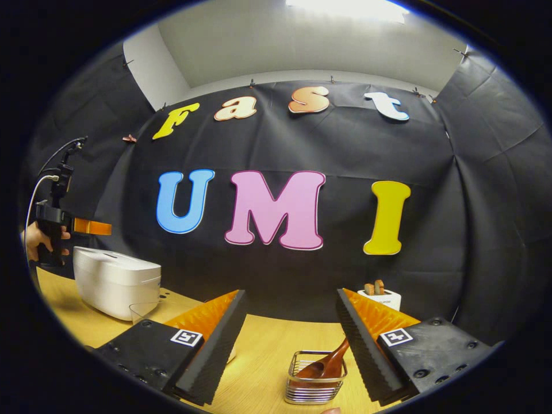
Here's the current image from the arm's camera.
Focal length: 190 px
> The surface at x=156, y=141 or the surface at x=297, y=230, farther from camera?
surface at x=156, y=141
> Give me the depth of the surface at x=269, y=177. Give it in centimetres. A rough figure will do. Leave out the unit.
70
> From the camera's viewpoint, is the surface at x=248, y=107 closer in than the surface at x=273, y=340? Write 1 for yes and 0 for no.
0
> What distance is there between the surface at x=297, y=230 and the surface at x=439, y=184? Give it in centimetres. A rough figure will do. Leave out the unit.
63
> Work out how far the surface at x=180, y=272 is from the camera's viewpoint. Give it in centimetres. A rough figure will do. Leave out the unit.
72
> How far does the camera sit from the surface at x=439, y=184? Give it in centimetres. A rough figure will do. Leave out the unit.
53
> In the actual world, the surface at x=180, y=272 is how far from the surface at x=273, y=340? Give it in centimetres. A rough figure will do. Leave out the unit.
53
